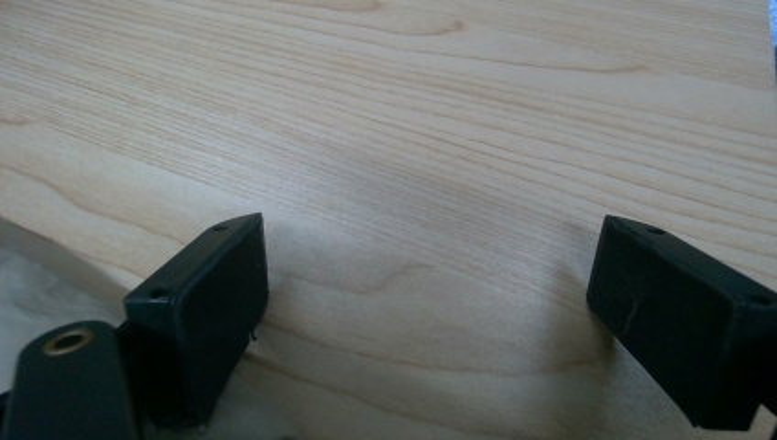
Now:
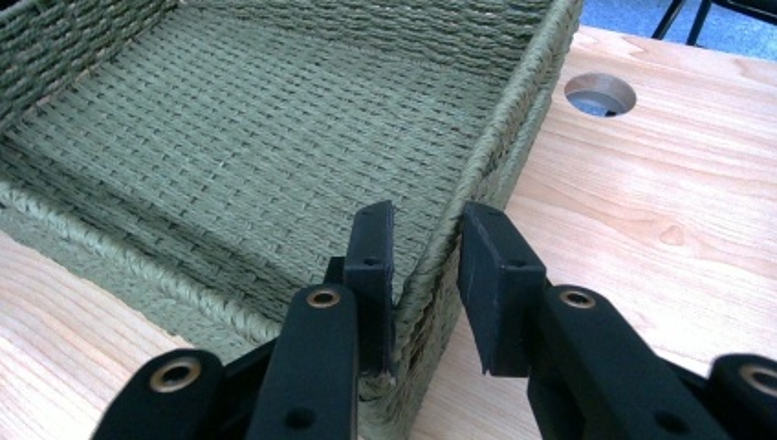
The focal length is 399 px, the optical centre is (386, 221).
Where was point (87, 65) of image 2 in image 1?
out of view
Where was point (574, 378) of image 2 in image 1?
on the gripper
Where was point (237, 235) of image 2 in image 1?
out of view
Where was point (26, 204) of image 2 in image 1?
out of view
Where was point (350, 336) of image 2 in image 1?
on the gripper
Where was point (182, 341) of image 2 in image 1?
out of view
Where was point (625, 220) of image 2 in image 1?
out of view
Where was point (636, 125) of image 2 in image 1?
out of view
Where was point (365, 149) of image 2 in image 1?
out of view
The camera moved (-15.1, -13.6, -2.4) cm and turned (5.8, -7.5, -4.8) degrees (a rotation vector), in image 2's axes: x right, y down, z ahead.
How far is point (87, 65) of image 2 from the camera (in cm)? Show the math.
Match in image 1: out of view, so can't triangulate
Depth by eye ≈ 33.7 cm
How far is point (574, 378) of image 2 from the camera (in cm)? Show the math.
Match in image 1: it moves with the camera, so can't triangulate
Depth by eye ≈ 5.8 cm
